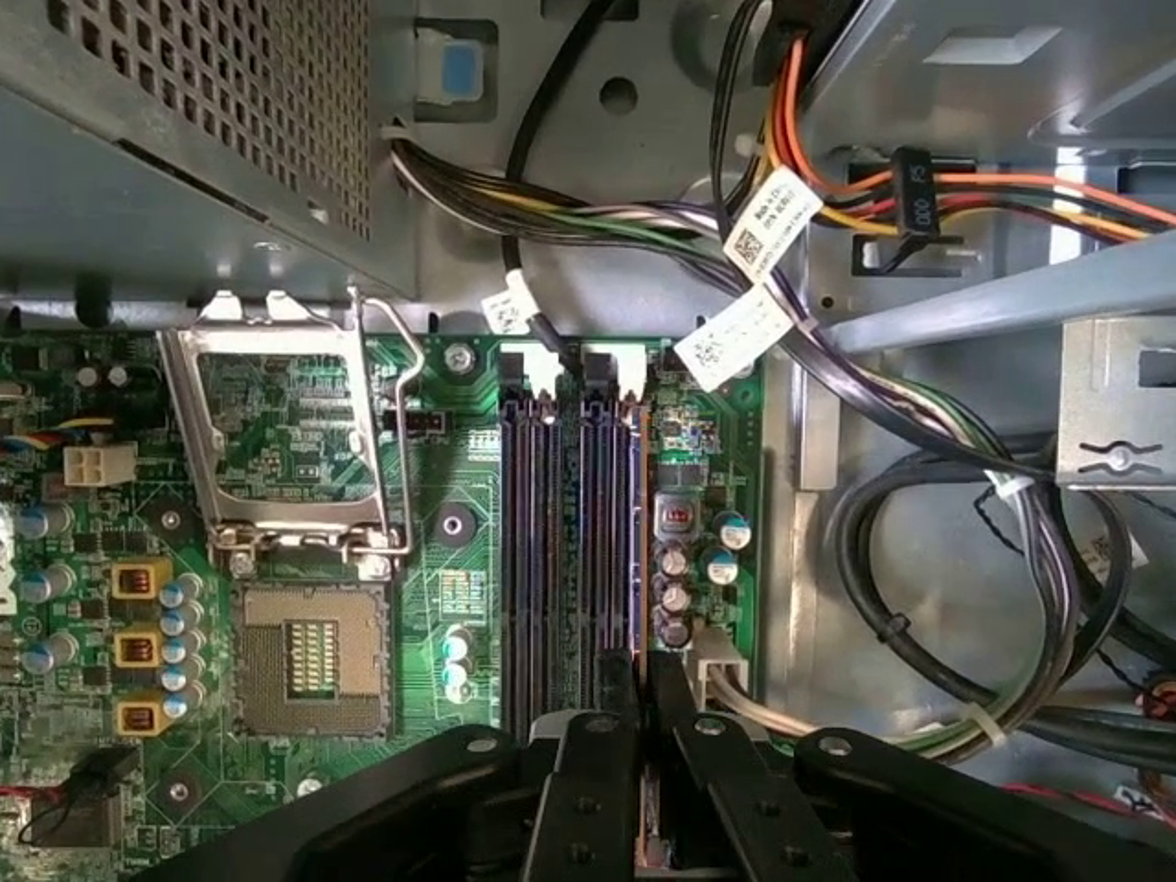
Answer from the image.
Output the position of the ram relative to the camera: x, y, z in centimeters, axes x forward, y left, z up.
(18.4, -1.3, -2.2)
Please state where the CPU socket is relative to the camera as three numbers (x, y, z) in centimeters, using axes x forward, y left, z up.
(19.4, 7.5, -5.4)
